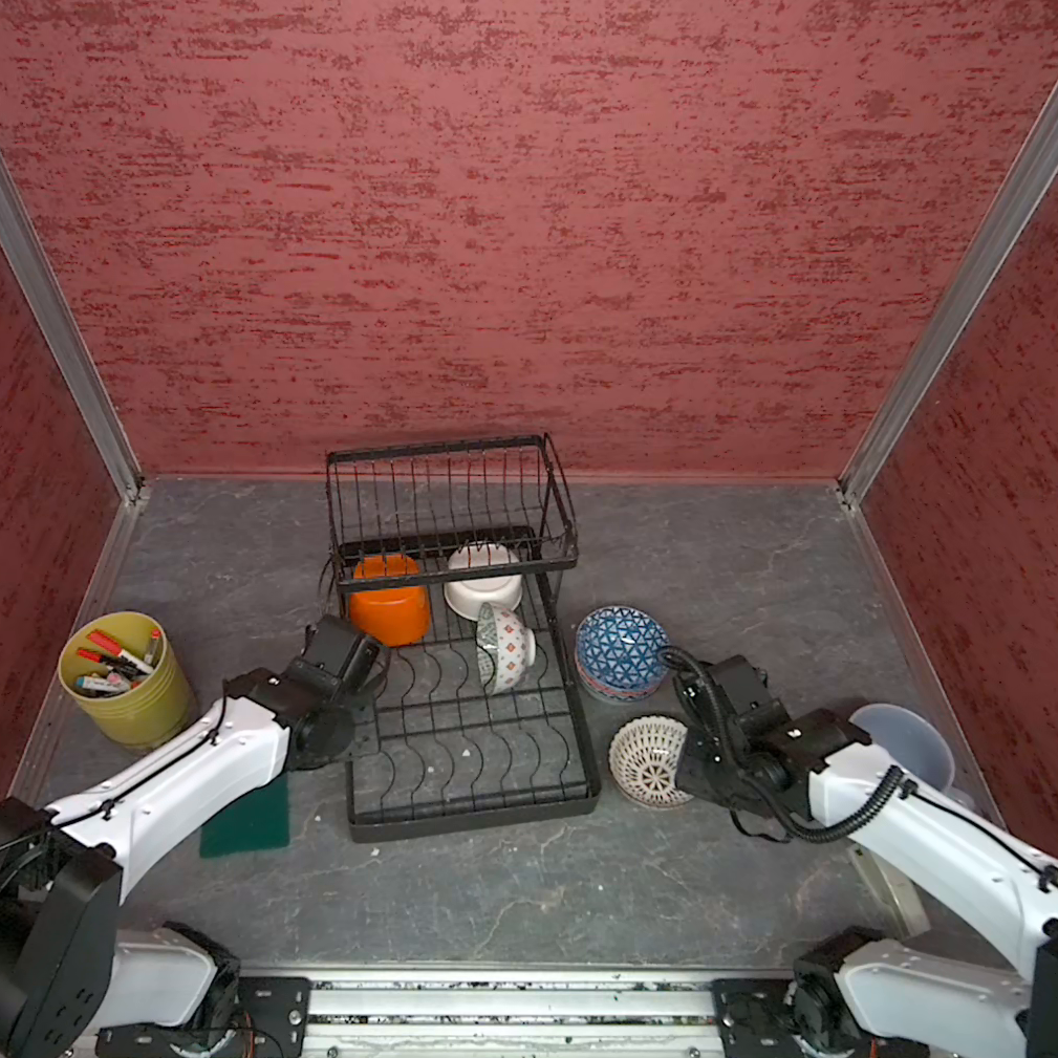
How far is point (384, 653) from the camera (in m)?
0.739
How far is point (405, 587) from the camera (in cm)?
80.0
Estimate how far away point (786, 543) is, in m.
1.167
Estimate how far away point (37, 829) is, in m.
0.459
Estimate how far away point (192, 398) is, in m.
1.151
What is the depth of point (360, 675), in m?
0.727
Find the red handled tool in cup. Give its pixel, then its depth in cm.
(119, 669), 90.6 cm
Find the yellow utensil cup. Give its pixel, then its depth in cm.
(122, 666), 90.2 cm
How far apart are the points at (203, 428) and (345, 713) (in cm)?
61.4
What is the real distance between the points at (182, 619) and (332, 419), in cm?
37.1
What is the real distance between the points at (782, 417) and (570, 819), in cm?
70.6
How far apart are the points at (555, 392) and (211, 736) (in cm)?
76.1
